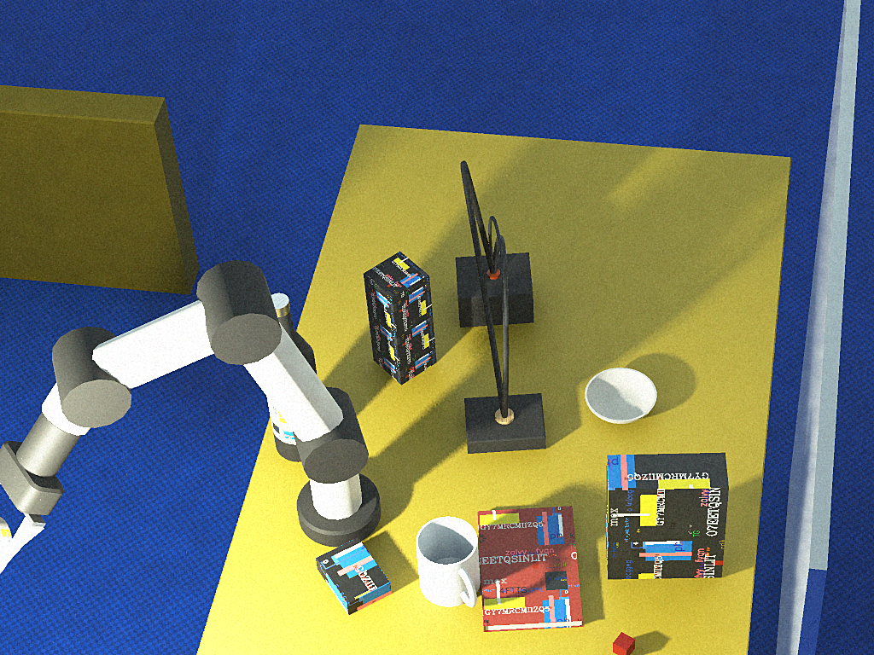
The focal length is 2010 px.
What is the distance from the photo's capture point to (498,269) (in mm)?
3093

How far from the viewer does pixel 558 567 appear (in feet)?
9.070

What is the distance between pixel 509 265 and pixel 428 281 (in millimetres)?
214

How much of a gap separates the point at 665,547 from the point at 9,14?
301.8cm

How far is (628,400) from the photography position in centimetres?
297.9

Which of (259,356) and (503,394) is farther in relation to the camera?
(503,394)

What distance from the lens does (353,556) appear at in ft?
9.124

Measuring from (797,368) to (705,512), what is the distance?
1.580 meters

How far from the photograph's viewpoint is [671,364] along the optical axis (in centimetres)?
302.8

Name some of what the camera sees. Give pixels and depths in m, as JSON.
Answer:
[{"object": "box", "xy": [353, 576], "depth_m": 2.758}, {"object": "block", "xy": [623, 645], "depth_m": 2.664}]

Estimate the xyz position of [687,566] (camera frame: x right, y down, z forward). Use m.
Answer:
(0.341, 0.326, 2.738)

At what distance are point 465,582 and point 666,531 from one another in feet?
0.907

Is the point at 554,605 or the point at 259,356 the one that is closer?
the point at 259,356

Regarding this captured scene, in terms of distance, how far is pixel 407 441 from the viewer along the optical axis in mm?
2954

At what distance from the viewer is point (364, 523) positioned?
9.229 ft

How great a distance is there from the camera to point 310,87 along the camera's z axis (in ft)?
16.011

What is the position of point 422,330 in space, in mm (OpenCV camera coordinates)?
(-22, 4, 2984)
